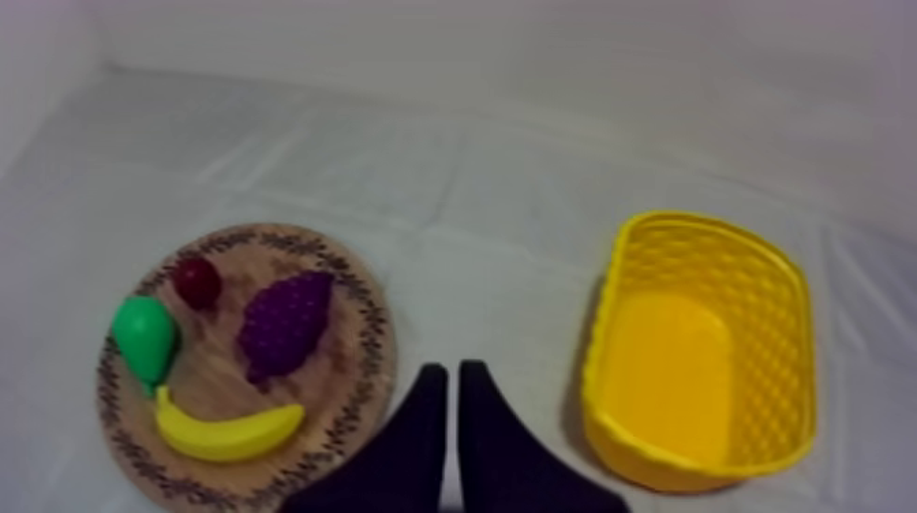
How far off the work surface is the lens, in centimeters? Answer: 42.1 cm
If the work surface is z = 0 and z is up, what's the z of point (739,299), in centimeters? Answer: 3.4 cm
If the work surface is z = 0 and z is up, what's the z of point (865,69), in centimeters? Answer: 19.8 cm
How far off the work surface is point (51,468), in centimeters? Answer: 0.0 cm
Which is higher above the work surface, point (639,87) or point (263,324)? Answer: point (639,87)
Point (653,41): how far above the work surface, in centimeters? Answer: 14.7 cm
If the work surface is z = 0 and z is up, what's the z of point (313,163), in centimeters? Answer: 0.0 cm
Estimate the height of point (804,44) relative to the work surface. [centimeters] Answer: 19.8 cm
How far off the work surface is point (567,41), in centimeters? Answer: 12.3 cm
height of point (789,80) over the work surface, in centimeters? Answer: 15.1 cm
